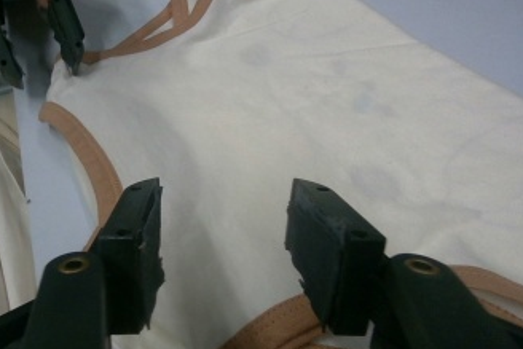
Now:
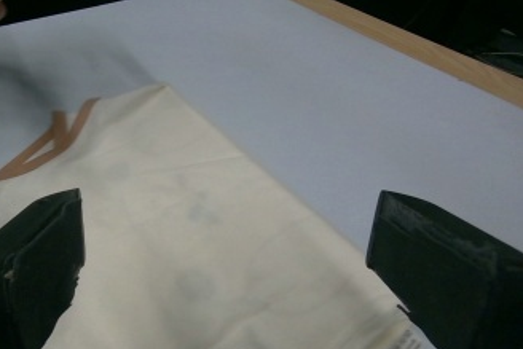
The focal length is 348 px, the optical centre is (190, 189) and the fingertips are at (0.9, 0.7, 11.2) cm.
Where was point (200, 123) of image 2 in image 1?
[352, 7]
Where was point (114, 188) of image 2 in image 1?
[254, 72]
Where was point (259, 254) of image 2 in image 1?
[457, 154]
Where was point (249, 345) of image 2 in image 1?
[464, 256]
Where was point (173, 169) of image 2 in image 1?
[325, 55]
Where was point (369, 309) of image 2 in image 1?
out of view
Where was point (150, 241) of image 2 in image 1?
[309, 130]
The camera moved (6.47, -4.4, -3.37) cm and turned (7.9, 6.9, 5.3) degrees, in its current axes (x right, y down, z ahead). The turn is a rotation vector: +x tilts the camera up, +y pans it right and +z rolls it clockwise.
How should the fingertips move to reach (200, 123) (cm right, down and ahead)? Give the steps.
Same point in image 1: (352, 7)
Lens distortion: small
Corrected for the turn = (352, 7) rotated by (-7.9, -6.9, -5.3) degrees = (282, 60)
Shift in x = 282 − 200 = 82 px
Pixels from centre = 282 − 190 = 92 px
Depth = (focal length × move right − pixels from centre × move ahead) ÷ shift = (348 × 6.47 − 92 × (-3.37)) ÷ 82 = (2251.56 − (-310.04)) ÷ 82 = 2561.6 ÷ 82 = 31.2 cm
Right of the camera = (x − centre x) × depth ÷ focal length = (200 − 190) × 31.2 ÷ 348 = 0.9 cm
Down from the camera = (y − centre y) × depth ÷ focal length = (123 − 189) × 31.2 ÷ 348 = -5.9 cm
Offset = (right, down, depth) − fingertips = (0.9, -5.9, 31.2) − (0.9, 0.7, 11.2) = (0.0, -6.6, 20.0) cm
Is that point where the fingertips would close? no
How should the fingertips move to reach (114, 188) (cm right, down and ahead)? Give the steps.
Same point in image 1: (254, 72)
Lens distortion: small
Corrected for the turn = (254, 72) rotated by (-7.9, -6.9, -5.3) degrees = (202, 121)
Shift in x = 202 − 114 = 88 px
Pixels from centre = 202 − 190 = 12 px
Depth = (focal length × move right − pixels from centre × move ahead) ÷ shift = (348 × 6.47 − 12 × (-3.37)) ÷ 88 = (2251.56 − (-40.44)) ÷ 88 = 2292 ÷ 88 = 26.0 cm
Right of the camera = (x − centre x) × depth ÷ focal length = (114 − 190) × 26.0 ÷ 348 = -5.7 cm
Down from the camera = (y − centre y) × depth ÷ focal length = (188 − 189) × 26.0 ÷ 348 = -0.1 cm
Offset = (right, down, depth) − fingertips = (-5.7, -0.1, 26.0) − (0.9, 0.7, 11.2) = (-6.6, -0.8, 14.8) cm
Is that point where the fingertips would close? no
